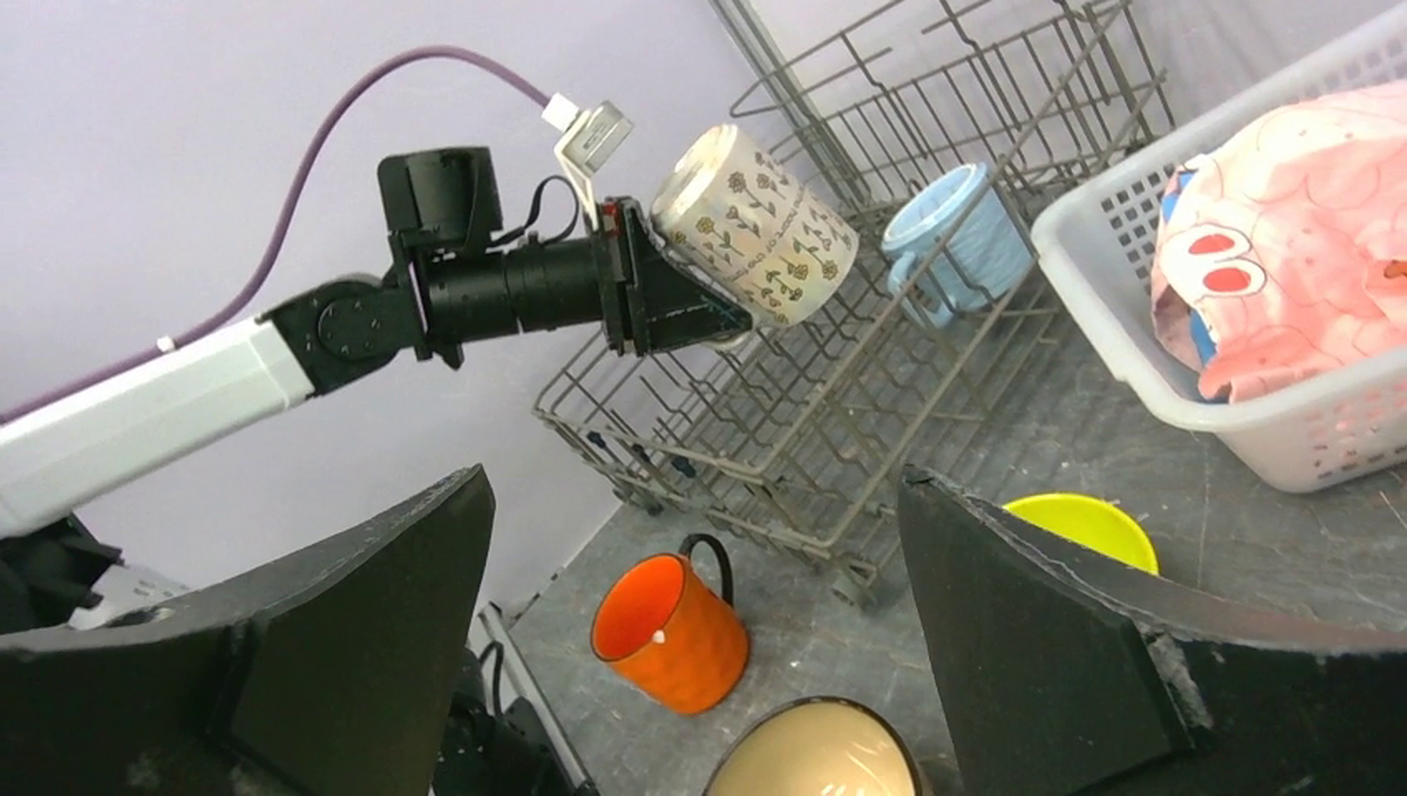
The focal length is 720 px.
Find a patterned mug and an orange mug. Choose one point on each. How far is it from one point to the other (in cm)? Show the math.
Patterned mug: pixel (745, 223), depth ≈ 44.2 cm
Orange mug: pixel (666, 629), depth ≈ 47.5 cm
Offset in the image plane ≈ 26.6 cm
Depth offset = 47.5 - 44.2 = 3.3 cm
Distance = √(offset in the image plane² + depth offset²) = √(26.6² + 3.3²) = 26.8 cm
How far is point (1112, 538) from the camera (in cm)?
37.3
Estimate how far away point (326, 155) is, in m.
0.711
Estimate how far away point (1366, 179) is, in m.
0.385
